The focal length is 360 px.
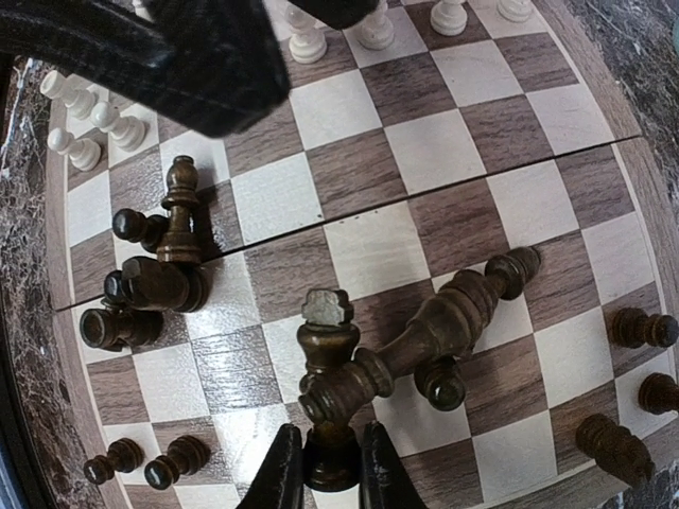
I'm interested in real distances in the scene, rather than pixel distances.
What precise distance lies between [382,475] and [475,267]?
7.7 centimetres

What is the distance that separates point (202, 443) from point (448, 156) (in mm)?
144

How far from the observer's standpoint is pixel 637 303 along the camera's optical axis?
0.346 feet

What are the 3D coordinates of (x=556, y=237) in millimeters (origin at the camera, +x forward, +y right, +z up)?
(114, 82, 7)

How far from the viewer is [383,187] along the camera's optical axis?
0.413ft

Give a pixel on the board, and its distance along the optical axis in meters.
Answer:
(371, 250), 0.124 meters

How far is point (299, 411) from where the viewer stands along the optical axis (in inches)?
4.75

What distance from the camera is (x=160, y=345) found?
0.132m

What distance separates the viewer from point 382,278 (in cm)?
12.2

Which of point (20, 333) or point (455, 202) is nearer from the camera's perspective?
point (455, 202)

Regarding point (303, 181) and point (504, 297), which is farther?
point (303, 181)

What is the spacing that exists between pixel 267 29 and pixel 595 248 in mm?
132

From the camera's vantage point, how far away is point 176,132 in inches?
5.65

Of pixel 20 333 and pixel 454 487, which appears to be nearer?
pixel 454 487

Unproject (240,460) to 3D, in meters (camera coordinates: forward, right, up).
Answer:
(0.122, -0.034, -0.079)

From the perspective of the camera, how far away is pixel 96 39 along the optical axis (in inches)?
1.41

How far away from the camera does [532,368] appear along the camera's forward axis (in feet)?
0.362

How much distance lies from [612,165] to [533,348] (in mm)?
81
